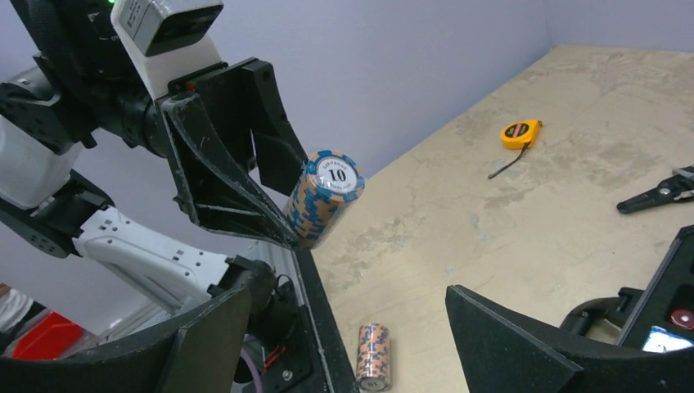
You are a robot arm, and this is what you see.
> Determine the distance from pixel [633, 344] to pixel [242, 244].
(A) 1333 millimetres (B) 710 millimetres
B
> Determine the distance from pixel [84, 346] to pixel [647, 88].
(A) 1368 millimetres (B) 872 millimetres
A
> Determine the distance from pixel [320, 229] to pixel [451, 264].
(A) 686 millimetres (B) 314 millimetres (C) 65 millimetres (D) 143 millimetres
B
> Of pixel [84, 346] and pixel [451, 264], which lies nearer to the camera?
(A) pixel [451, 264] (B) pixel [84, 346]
A
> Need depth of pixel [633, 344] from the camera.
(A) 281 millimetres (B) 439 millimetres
A
